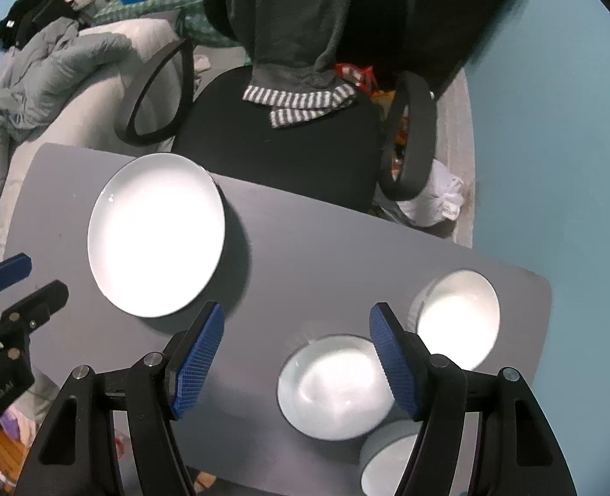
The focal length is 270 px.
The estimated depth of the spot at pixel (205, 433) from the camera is 25.2 cm.
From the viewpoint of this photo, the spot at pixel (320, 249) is 28.5 cm away.
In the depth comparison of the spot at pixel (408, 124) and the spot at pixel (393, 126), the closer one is the spot at pixel (408, 124).
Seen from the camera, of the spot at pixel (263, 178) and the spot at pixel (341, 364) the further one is the spot at pixel (263, 178).
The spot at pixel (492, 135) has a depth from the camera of 53.1 cm.
